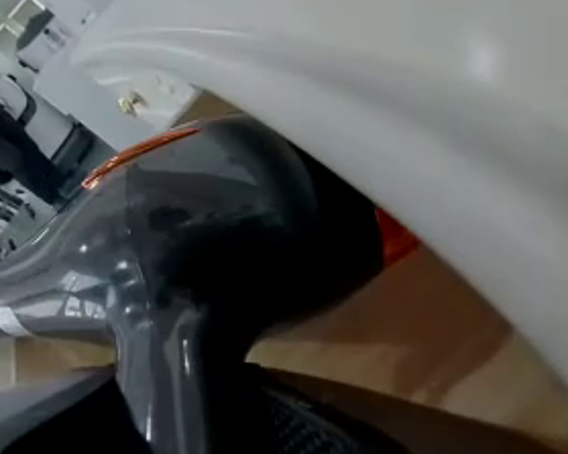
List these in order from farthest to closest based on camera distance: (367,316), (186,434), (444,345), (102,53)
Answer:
(102,53) → (367,316) → (444,345) → (186,434)

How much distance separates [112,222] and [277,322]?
0.207 feet

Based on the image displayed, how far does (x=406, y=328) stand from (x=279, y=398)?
0.267ft

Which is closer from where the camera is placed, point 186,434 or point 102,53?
point 186,434

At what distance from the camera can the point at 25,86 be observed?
192.9 cm

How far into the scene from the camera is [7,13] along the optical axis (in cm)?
207.7

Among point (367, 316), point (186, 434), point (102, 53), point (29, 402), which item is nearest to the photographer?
point (29, 402)

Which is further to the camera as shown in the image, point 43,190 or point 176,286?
point 43,190

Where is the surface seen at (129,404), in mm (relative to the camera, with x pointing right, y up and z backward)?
(-43, -55, -77)

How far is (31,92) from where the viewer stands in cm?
185.4

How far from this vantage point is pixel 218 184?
92 millimetres

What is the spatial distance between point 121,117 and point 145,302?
122.8 centimetres

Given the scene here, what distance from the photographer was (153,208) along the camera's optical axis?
8.8cm

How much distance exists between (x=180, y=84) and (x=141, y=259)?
0.182 m

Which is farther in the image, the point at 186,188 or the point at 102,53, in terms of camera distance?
the point at 102,53

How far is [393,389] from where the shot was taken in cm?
13.5

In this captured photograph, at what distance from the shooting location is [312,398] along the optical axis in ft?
0.293

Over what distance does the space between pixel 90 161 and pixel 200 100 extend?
2.469 meters

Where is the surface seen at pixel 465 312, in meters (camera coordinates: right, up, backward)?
(0.083, -0.037, -0.137)

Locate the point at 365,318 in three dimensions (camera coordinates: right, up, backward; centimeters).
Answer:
(4.1, -4.5, -15.6)

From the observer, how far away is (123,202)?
0.088m

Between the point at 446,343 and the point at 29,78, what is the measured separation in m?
3.272

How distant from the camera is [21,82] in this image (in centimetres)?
194.5
